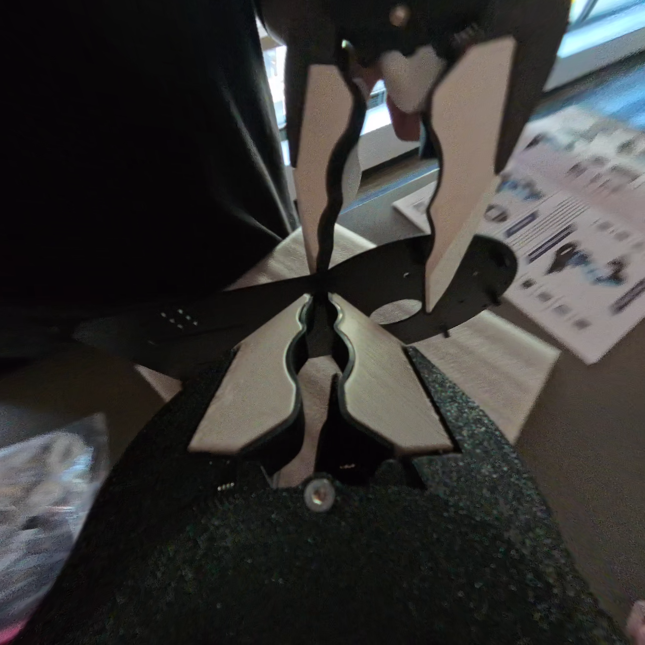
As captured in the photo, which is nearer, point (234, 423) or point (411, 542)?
point (411, 542)

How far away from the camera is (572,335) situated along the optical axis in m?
0.276

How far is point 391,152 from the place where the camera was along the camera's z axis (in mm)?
2042

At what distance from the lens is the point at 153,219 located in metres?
0.231

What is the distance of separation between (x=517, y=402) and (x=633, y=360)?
0.128 meters

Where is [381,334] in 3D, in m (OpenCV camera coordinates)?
(0.022, 0.004, 0.102)

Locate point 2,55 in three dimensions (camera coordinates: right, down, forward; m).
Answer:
(-0.151, -0.126, 0.128)

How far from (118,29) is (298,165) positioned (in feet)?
0.441

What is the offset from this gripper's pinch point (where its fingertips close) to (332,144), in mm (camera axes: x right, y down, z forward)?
(5, -66, -29)

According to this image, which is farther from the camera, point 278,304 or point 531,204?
point 531,204

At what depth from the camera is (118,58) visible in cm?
15.8

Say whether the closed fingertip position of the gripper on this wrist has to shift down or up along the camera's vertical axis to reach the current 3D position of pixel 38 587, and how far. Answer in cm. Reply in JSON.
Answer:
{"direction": "down", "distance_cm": 21.1}

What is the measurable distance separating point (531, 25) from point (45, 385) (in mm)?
420

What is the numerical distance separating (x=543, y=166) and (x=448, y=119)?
1.401ft

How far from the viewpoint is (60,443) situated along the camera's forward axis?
24.3 centimetres

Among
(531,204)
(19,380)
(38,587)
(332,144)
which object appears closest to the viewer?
(332,144)

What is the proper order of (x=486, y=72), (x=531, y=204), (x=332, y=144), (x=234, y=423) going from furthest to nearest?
(x=531, y=204) > (x=332, y=144) > (x=486, y=72) > (x=234, y=423)

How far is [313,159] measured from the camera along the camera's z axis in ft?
0.426

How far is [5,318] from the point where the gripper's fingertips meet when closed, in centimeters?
26.3

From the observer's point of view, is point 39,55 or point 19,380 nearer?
point 39,55

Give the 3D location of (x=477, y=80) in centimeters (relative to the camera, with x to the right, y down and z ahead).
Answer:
(5.4, -8.5, 9.5)

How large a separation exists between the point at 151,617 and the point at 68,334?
0.331 m

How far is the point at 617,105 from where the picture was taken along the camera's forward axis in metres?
2.430

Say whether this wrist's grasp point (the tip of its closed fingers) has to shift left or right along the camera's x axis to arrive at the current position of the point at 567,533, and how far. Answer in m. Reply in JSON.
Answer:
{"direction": "right", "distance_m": 0.183}

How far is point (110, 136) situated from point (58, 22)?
5.1 centimetres

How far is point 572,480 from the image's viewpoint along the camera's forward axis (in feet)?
0.711

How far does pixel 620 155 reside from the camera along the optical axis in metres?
0.397
